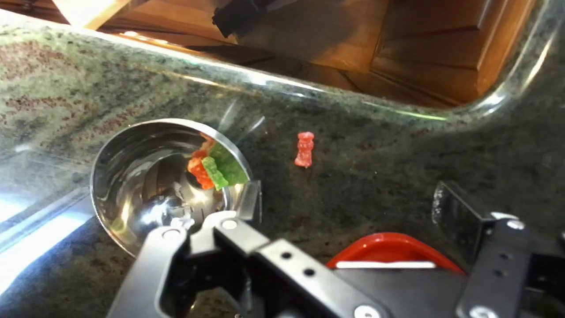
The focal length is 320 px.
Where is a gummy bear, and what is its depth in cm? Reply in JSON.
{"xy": [305, 150], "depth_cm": 26.7}
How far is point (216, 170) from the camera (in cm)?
25.9
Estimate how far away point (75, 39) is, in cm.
26.4
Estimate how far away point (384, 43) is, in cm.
87.8
